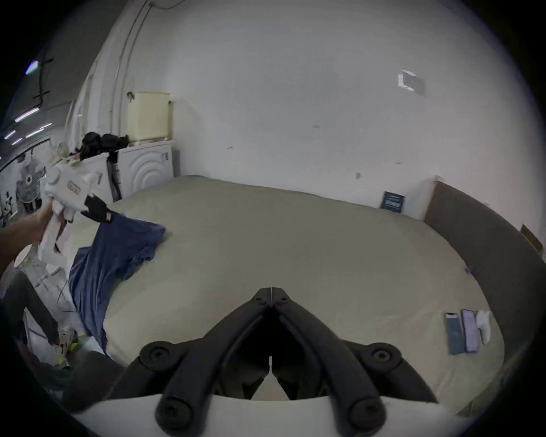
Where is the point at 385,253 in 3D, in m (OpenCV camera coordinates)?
(0.428, 0.131, 0.513)

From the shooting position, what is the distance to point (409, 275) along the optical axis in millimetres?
393

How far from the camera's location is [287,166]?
43.24 inches

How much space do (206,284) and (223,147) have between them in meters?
1.139

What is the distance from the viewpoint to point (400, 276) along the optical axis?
0.396 metres

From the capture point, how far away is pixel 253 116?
1.018 m

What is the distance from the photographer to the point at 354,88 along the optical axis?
28.74 inches

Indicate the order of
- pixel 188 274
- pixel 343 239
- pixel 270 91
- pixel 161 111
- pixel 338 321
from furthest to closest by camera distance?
pixel 161 111 > pixel 270 91 > pixel 343 239 > pixel 188 274 > pixel 338 321

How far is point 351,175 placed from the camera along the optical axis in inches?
38.40

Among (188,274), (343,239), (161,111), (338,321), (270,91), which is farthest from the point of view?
(161,111)

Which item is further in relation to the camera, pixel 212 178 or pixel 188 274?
pixel 212 178

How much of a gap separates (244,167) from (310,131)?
56.6 cm

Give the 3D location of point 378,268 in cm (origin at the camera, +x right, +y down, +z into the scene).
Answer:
(34.4, 16.3, 44.1)

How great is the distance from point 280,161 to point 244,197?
380mm

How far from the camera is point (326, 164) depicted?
3.297 feet

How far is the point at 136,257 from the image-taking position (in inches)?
14.48

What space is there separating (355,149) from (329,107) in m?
0.323

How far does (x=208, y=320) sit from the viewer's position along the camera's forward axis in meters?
0.274

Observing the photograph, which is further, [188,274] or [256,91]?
[256,91]

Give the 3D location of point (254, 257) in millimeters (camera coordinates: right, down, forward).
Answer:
(-56, 115, 475)

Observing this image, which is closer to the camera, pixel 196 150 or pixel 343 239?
pixel 343 239

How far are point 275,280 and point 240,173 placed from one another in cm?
102.1

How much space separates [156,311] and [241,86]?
1376 mm
